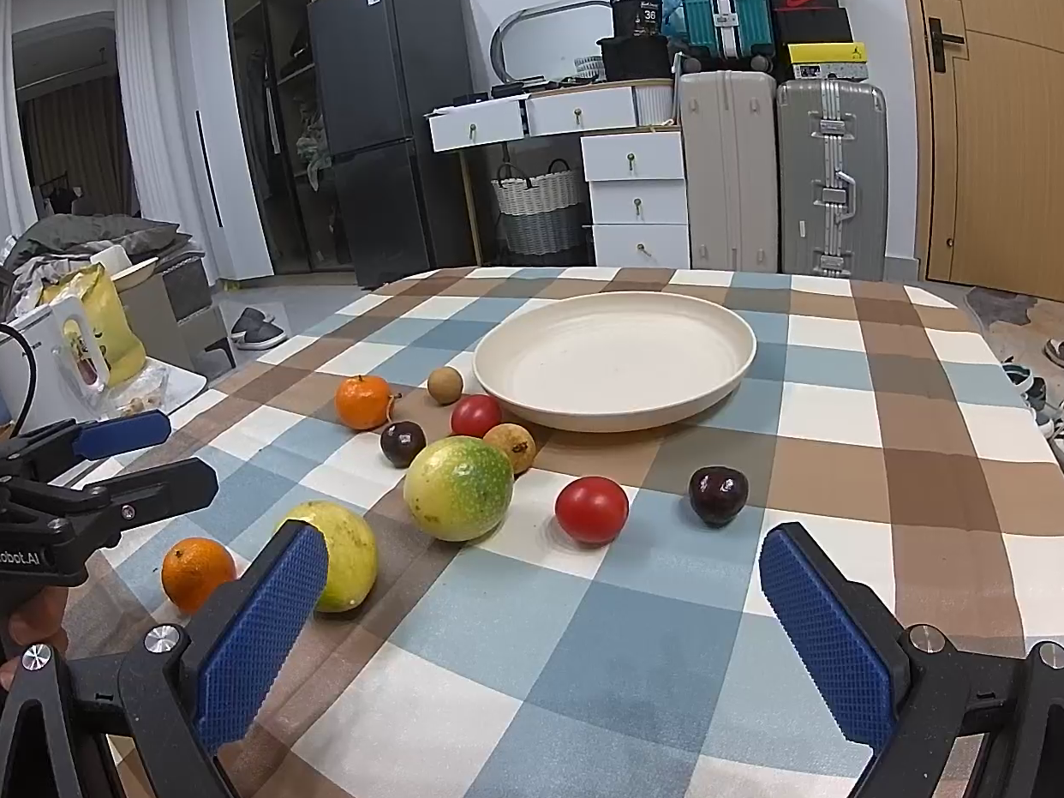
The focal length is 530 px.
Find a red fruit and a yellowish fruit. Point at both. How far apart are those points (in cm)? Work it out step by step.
Red fruit: at (593, 506), depth ≈ 23.8 cm
Yellowish fruit: at (349, 540), depth ≈ 21.3 cm
Difference across the image ≈ 10.9 cm
Depth difference = 23.8 - 21.3 = 2.5 cm
Total distance = √(difference across the image² + depth difference²) = √(10.9² + 2.5²) = 11.2 cm
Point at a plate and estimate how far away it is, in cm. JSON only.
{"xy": [606, 363], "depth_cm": 41.4}
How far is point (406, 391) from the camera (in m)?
0.420
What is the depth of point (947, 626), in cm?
15.7
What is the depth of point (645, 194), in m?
1.806
